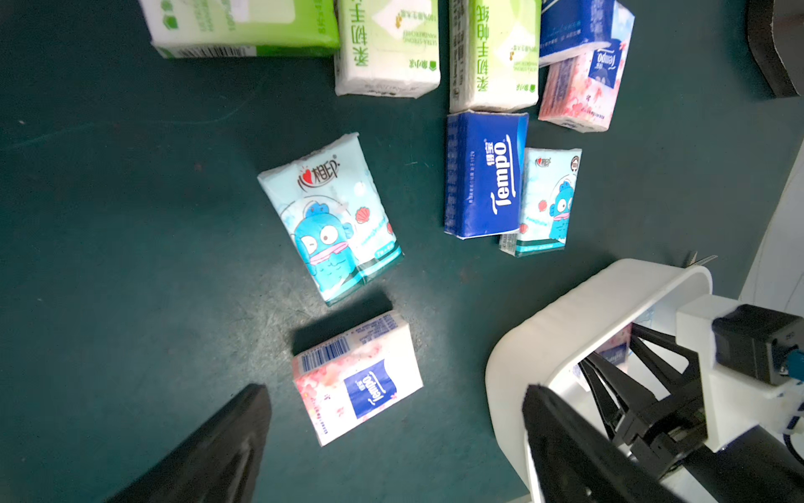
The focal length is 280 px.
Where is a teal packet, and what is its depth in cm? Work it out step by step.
Position in the image: (322, 191)
Endpoints: (307, 155), (372, 278)
Span in the image = sqrt((372 - 307)^2 + (278 - 155)^2) = 139 px
True span ≈ 7.0 cm
Distance = focal length * true span / span in the image = 280 * 7.0 / 139 = 14.1 cm
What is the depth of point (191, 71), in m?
0.129
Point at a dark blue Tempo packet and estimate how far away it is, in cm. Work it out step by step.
Position in the image: (484, 137)
Endpoints: (446, 174), (521, 176)
Span in the image = sqrt((521 - 446)^2 + (176 - 174)^2) = 75 px
True span ≈ 4.9 cm
Distance = focal length * true span / span in the image = 280 * 4.9 / 75 = 18.3 cm
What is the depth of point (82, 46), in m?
0.113
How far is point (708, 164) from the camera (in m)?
0.337
